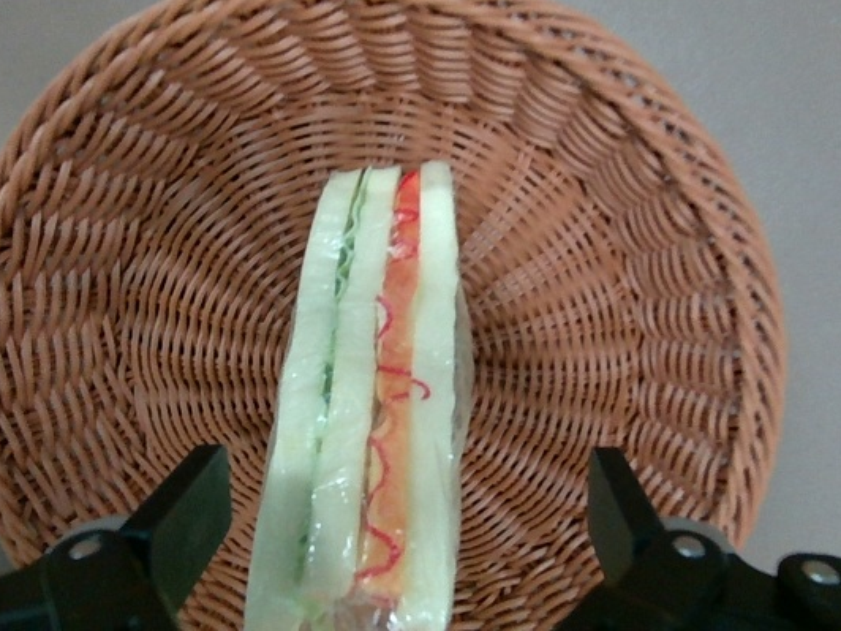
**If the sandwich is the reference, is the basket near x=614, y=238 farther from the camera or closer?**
farther

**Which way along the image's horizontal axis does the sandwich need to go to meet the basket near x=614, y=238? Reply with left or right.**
right

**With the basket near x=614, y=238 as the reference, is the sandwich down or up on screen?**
down

